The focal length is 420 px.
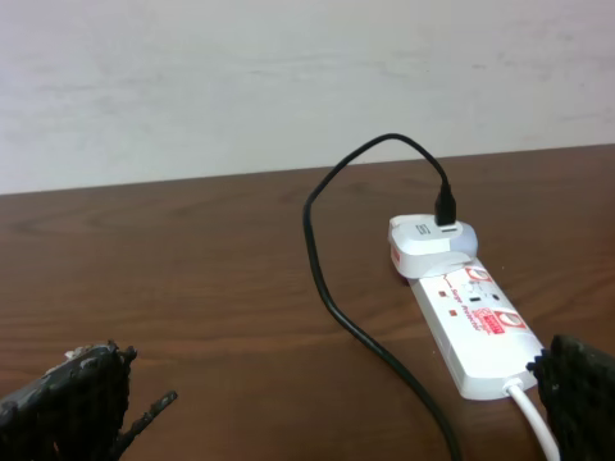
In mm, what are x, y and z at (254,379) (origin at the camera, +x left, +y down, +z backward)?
(38, 108, -304)

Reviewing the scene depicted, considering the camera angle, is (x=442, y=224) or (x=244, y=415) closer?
(x=244, y=415)

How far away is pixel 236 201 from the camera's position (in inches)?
21.72

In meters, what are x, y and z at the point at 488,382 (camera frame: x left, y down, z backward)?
(-0.118, 0.099, -0.264)

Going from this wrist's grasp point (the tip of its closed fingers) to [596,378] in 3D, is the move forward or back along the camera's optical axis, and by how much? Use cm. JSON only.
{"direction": "back", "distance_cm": 2.2}

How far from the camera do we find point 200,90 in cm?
55.8

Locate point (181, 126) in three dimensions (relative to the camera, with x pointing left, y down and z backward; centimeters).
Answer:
(17.4, -14.5, -58.1)

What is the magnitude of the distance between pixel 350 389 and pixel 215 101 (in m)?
0.43

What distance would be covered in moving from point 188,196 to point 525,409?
1.525 feet

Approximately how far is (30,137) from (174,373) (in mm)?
446

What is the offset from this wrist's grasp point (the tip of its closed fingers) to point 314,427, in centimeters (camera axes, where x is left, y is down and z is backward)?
(-0.1, 9.2, -17.3)

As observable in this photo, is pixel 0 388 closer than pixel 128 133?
Yes

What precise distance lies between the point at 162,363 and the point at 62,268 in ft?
0.66

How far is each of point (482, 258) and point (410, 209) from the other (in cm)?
11.6

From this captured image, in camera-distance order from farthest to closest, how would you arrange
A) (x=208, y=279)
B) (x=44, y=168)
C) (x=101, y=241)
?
(x=44, y=168) > (x=101, y=241) > (x=208, y=279)

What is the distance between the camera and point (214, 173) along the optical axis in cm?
62.2

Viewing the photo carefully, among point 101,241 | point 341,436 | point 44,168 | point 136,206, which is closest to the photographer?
point 341,436

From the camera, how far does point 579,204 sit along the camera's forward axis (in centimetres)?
48.6

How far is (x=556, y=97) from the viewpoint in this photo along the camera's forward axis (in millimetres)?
596

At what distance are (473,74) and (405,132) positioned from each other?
0.396ft

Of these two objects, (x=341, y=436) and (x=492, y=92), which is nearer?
(x=341, y=436)

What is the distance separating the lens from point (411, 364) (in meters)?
0.30

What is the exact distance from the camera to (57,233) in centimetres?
50.9

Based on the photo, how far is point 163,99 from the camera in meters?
0.56

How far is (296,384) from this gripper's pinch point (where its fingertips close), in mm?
215

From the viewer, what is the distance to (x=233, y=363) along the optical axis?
0.32m

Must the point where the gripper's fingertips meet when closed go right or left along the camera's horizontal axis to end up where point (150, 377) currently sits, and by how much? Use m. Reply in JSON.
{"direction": "left", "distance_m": 0.120}
